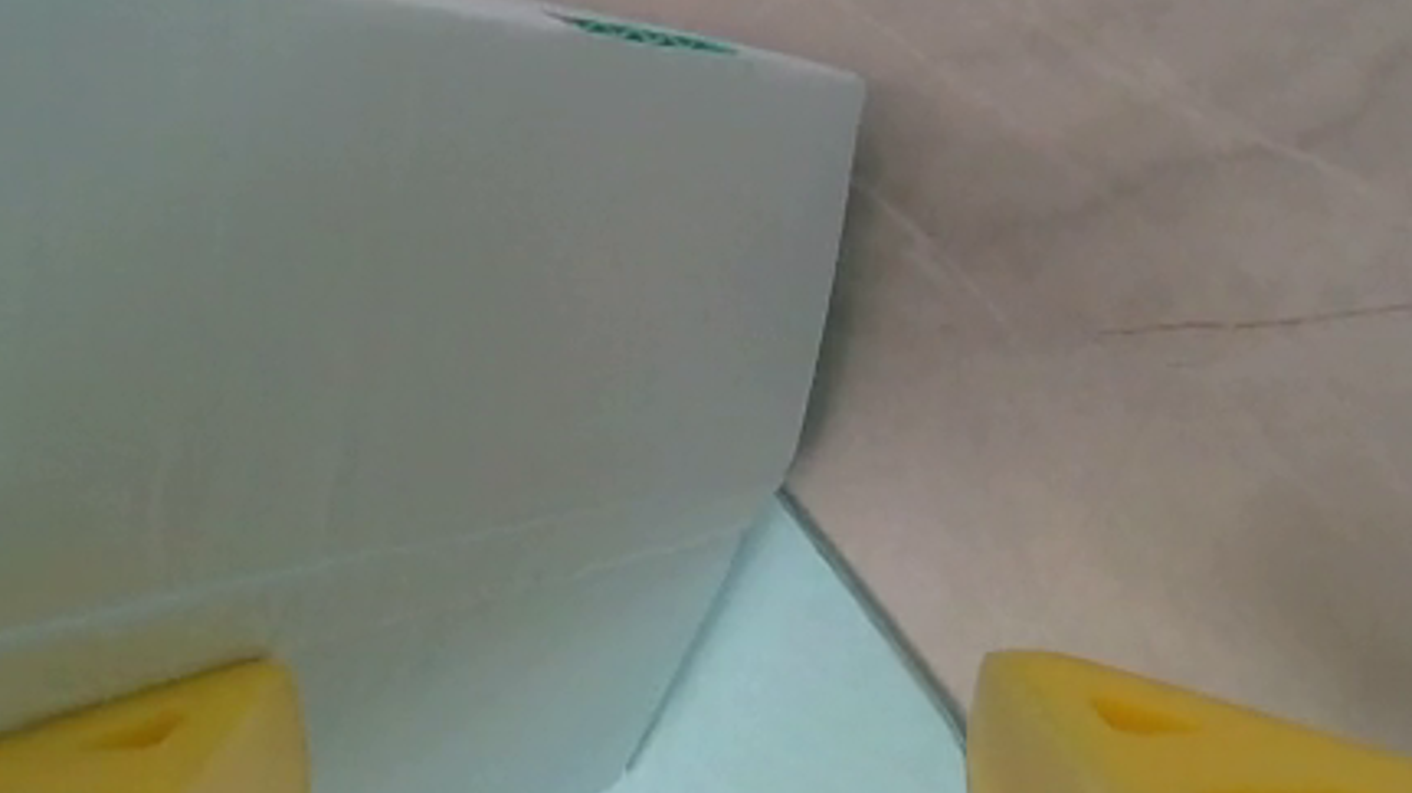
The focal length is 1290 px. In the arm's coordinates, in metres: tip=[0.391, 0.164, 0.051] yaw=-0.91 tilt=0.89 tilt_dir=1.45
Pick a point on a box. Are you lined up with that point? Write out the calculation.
Box: at (165, 299)
Where the gripper would land if lowered vertically: (907, 640)
Gap right in the image ≈ -0.004 m
Gap up in the image ≈ 0.029 m
Image right, in the arm's axes = (cos(yaw), sin(yaw)) = (cos(-0.91), sin(-0.91)) = (0.614, -0.790)
Image up, in the arm's axes = (-sin(yaw), cos(yaw)) = (0.790, 0.614)
Move = gap right × image right + gap up × image up = -0.004 × (0.614, -0.790) + 0.029 × (0.790, 0.614) = (0.020, 0.021) m
Goal = tip + move = (0.391, 0.164) + (0.020, 0.021) = (0.411, 0.185) m
Length of the move = √(0.020² + 0.021²) = 0.029 m
Lined up (within 0.02 m)? 0.029 ≥ 0.02, so no
